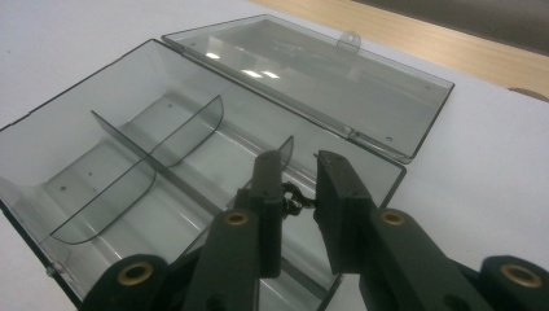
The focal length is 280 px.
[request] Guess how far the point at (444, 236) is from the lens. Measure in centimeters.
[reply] Depth: 15.3 centimeters.
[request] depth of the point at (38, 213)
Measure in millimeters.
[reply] The depth is 167 millimeters.
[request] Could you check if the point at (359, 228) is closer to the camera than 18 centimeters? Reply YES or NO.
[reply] YES
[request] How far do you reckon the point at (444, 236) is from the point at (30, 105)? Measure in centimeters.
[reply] That's roughly 31.3 centimeters.
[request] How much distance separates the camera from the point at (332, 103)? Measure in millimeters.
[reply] That's 210 millimeters.
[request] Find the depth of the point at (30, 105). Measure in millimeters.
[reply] Around 228 millimeters.
